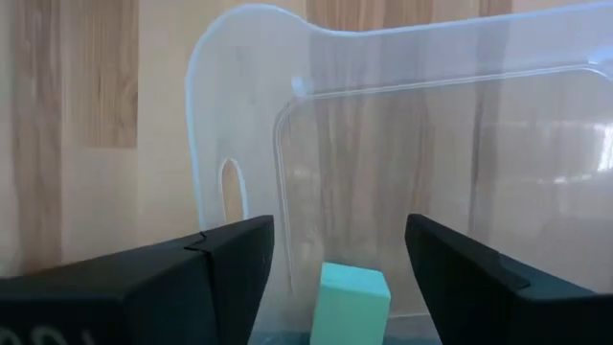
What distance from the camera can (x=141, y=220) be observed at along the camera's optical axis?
174mm

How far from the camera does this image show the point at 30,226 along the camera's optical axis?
17.6cm

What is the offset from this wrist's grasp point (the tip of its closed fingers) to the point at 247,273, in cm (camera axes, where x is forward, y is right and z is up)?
(-2.8, -2.6, -0.7)

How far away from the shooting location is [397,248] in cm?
16.8

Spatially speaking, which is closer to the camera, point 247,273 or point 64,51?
point 247,273

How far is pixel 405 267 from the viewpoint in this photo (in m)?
0.169

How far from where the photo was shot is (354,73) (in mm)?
165

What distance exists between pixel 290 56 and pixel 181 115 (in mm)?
68

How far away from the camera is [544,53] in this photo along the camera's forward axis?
0.161 metres

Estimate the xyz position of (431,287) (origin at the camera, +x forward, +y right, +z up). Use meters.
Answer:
(0.091, 0.036, -0.033)

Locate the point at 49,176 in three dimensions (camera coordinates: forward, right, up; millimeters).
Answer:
(175, -148, 0)

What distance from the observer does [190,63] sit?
0.169 metres

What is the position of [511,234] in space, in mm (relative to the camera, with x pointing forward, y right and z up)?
(164, 108, -31)

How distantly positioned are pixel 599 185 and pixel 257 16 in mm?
203

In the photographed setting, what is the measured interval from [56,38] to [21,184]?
8.5 centimetres

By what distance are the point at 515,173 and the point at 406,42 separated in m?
0.091

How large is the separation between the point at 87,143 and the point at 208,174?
7.1cm

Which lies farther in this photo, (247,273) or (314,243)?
(314,243)

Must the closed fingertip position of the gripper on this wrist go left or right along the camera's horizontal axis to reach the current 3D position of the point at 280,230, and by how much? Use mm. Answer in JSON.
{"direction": "left", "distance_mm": 26}

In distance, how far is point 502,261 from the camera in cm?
7.1

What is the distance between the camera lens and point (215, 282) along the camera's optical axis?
6.2cm

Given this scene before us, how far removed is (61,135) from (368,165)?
172 millimetres

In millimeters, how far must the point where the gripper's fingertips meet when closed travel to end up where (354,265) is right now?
68

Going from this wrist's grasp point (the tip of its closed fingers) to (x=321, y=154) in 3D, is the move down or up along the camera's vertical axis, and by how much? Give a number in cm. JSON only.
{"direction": "up", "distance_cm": 3.1}
